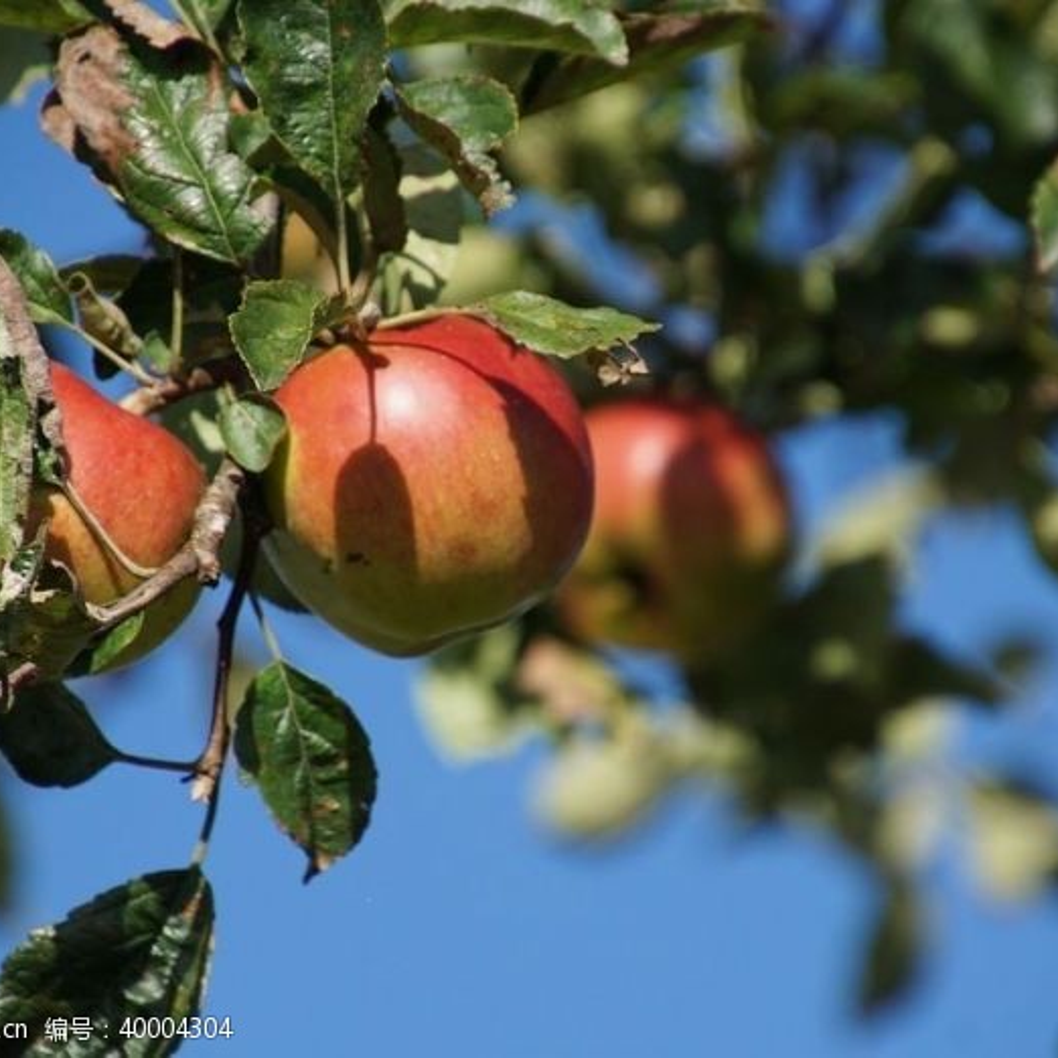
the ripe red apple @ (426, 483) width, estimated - 7.5 centimeters
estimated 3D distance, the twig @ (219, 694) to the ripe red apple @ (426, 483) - 6.6 centimeters
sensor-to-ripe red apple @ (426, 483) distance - 69.5 centimeters
